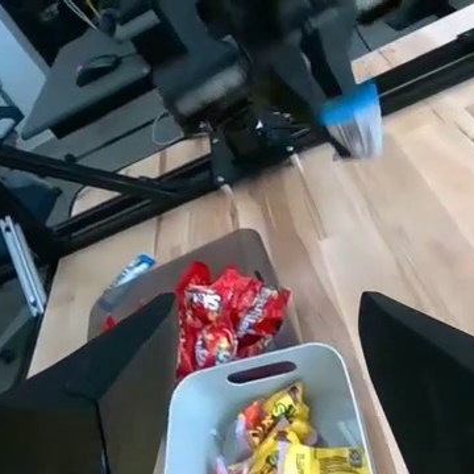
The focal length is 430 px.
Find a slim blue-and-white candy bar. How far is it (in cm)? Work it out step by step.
Location: (350, 116)
Edges: (347, 94), (356, 157)
Size in pixels = √((356 - 347)² + (157 - 94)²) = 64 px
Physical size ≈ 3.6 cm
Depth = focal length × physical size / size in pixels = 430 × 3.6 / 64 = 24.2 cm
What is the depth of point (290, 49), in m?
0.254
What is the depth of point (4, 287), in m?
0.749
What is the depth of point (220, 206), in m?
0.608
